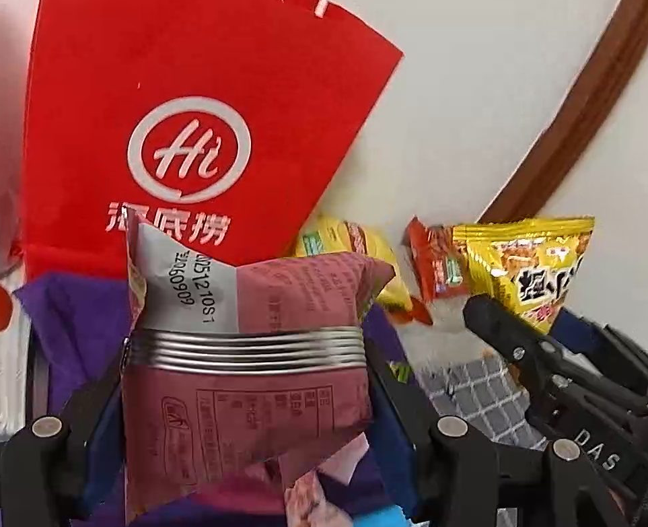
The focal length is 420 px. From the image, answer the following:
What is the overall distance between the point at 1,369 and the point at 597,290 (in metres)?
0.75

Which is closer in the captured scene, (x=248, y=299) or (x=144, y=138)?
(x=248, y=299)

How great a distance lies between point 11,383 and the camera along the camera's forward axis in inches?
8.87

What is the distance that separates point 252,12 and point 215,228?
0.553ft

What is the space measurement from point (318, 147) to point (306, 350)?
220mm

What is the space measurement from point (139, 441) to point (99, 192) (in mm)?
218

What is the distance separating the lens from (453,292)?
1.925 feet

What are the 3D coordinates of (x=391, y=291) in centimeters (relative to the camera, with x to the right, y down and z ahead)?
(8.2, 3.4, 49.0)

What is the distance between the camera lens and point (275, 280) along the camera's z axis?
0.328 feet

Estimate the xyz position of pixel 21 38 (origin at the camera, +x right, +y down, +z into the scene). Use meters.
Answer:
(-0.224, -0.174, 0.218)

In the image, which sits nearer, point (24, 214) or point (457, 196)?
point (24, 214)

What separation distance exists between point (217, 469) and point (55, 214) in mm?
243

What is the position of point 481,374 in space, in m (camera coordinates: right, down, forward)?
(0.206, 0.142, 0.494)

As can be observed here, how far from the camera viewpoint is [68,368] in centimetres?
24.9

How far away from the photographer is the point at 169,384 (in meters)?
0.09

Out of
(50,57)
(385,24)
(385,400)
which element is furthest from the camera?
(385,24)

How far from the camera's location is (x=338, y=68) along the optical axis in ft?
0.81

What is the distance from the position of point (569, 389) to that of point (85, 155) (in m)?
0.28

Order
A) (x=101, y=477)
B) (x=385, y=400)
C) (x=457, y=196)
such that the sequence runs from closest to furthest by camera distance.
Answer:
(x=101, y=477) < (x=385, y=400) < (x=457, y=196)

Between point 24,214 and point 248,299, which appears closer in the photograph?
point 248,299

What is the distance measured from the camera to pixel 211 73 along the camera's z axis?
0.22 m

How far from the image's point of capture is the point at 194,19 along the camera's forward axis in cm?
19.0

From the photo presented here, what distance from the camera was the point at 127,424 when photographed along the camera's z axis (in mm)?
86
